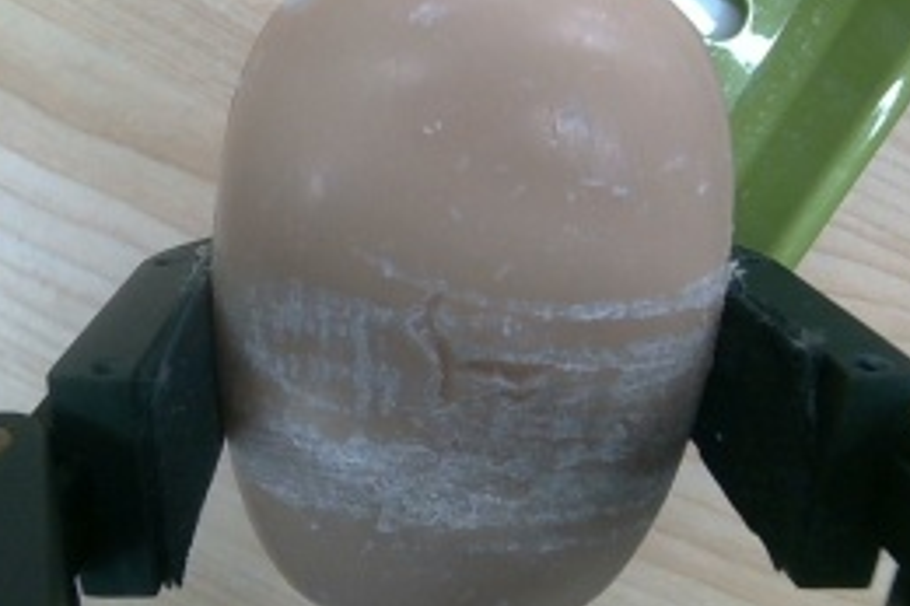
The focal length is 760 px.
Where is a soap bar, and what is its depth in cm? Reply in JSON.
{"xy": [474, 229], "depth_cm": 6.9}
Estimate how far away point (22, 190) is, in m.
0.176
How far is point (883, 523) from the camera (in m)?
0.073
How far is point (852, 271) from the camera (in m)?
0.182
